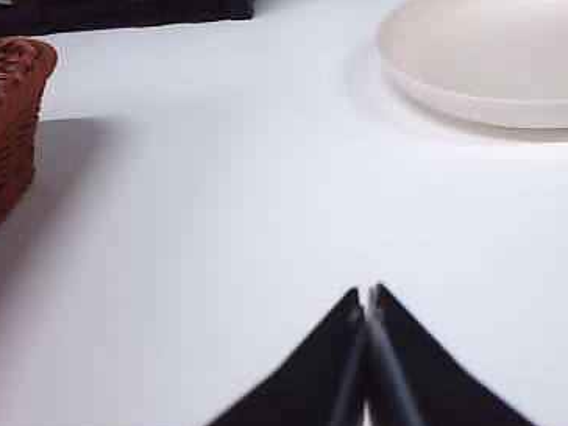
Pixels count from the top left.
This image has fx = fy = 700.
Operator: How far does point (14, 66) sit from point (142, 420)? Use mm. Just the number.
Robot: 220
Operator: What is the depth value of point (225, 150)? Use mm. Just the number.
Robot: 399
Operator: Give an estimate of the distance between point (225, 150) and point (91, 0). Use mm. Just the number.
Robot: 256
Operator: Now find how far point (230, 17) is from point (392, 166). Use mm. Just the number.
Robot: 265
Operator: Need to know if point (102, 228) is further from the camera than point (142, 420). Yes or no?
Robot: yes
